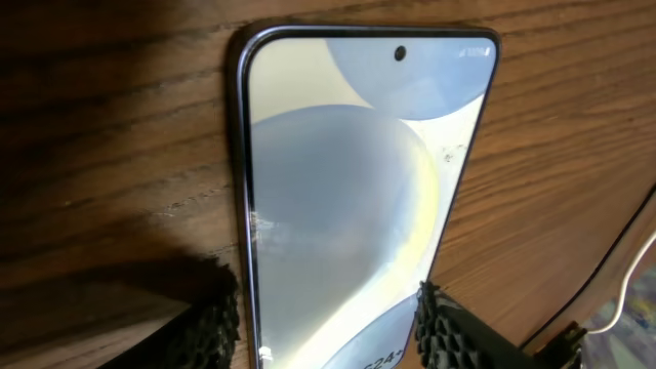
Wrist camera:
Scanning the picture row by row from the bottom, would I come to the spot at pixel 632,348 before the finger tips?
yes
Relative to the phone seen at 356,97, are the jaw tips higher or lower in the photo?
lower
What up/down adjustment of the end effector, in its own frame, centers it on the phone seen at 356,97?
up 2.2 in
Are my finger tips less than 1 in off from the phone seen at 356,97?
no
